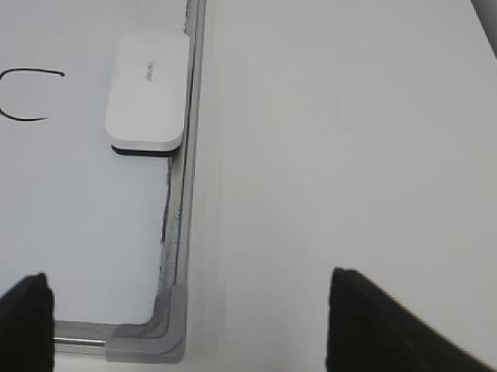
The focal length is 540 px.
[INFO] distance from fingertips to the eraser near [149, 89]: 0.333 m.
